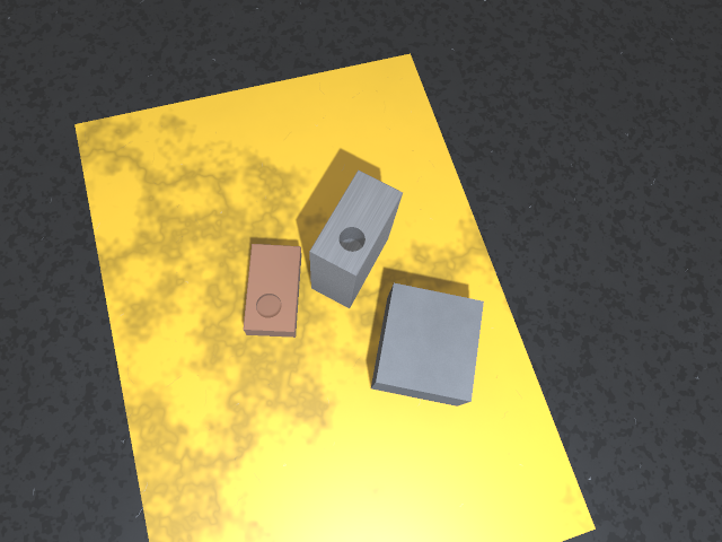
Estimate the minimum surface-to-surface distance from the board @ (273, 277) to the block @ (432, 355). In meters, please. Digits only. 0.059
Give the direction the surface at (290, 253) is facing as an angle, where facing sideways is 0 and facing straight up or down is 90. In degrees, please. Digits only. 90
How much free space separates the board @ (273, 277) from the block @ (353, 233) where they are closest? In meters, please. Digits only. 0.009
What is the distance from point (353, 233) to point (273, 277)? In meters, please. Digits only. 0.075
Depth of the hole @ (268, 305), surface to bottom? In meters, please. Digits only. 0.005
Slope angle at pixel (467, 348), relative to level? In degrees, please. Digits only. 0
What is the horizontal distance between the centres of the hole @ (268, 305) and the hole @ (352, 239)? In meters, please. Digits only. 0.060
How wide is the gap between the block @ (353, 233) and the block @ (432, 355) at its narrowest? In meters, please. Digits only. 0.020
